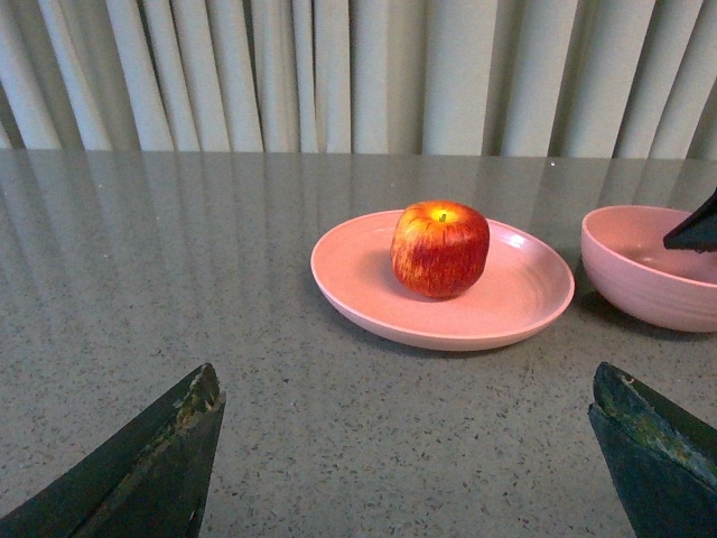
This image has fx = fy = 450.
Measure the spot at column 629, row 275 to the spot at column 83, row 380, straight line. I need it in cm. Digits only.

34.2

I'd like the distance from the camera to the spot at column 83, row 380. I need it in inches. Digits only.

10.3

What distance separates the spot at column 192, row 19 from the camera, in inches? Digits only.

23.8

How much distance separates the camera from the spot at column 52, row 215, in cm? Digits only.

48.2

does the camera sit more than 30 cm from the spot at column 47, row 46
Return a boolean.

True

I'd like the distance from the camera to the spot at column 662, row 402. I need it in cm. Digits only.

8.2

